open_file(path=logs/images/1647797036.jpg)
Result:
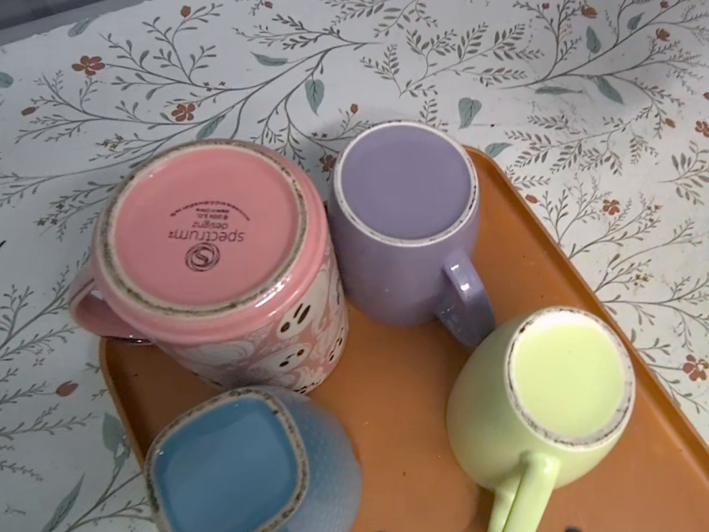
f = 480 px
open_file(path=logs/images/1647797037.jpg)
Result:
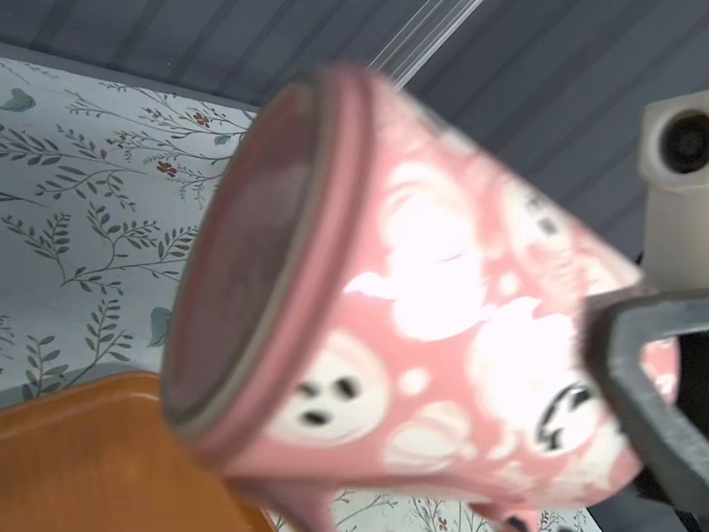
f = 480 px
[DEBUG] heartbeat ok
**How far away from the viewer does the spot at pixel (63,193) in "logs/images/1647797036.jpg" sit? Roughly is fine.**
About 36 cm.

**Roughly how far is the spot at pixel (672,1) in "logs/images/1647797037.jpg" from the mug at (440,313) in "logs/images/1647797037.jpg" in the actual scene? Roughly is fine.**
About 62 cm.

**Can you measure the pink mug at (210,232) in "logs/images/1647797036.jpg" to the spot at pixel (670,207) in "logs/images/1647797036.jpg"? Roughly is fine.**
About 33 cm.

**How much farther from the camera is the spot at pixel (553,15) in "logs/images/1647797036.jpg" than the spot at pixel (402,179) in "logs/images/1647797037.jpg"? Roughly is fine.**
34 cm.

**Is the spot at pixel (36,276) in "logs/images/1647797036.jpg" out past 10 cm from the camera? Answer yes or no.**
Yes.

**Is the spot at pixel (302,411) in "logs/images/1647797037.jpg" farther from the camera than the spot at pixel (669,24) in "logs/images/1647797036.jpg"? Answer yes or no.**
No.

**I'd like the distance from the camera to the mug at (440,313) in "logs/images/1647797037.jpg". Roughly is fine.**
About 8 cm.

